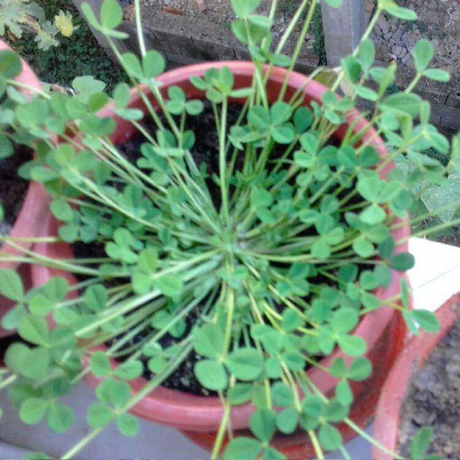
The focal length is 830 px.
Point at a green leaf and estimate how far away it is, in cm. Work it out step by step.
Position in the image: (27, 360)
Edges: (5, 354), (48, 367)
Apparent size = √((48 - 5)² + (367 - 354)²) = 45 px
Actual size ≈ 2.6 cm
Distance from the camera = focal length × actual size / apparent size = 830 × 2.6 / 45 = 48.0 cm
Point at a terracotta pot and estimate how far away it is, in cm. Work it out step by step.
Position in the image: (367, 328)
Edges: (232, 61), (302, 438)
Apparent size = √((302 - 232)² + (438 - 61)²) = 383 px
Actual size ≈ 25.2 cm
Distance from the camera = focal length × actual size / apparent size = 830 × 25.2 / 383 = 54.6 cm
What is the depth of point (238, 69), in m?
0.585
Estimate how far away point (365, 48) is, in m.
0.526
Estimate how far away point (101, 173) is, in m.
0.541
